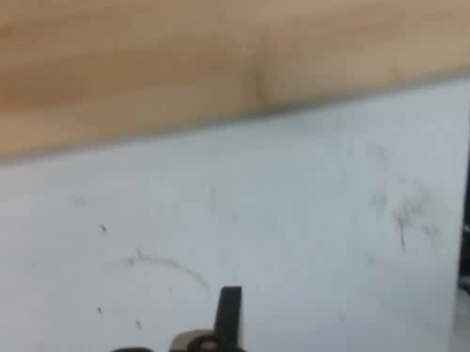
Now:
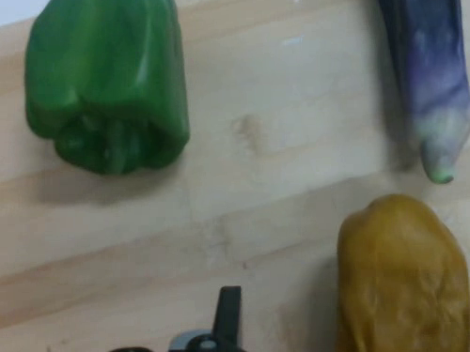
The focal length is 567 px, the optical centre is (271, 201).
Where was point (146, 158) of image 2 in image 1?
out of view
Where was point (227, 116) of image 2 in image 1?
out of view
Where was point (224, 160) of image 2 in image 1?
out of view
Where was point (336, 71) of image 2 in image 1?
out of view
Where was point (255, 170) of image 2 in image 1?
out of view
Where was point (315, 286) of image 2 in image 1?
out of view
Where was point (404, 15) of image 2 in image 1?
out of view
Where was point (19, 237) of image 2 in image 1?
out of view
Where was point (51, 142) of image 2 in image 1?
out of view
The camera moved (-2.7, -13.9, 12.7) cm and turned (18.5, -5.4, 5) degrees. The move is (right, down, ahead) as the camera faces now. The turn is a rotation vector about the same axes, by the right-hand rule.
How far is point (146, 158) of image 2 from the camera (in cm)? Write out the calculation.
In image 1: out of view, so can't triangulate
Estimated depth ≈ 27.1 cm
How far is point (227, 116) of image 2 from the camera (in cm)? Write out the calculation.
In image 1: out of view, so can't triangulate
Estimated depth ≈ 28.8 cm
